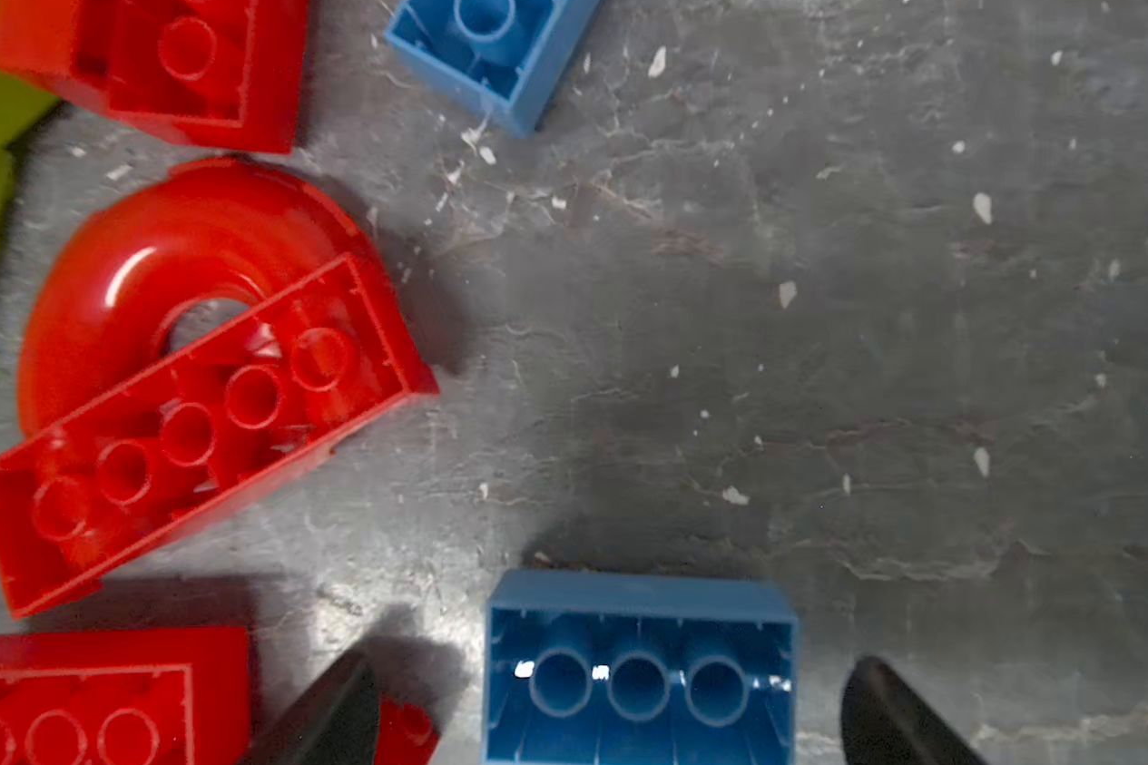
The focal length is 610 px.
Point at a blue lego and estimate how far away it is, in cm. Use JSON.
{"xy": [642, 672], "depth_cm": 13.0}
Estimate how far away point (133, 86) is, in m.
0.132
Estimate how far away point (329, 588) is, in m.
0.151
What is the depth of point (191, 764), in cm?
12.7
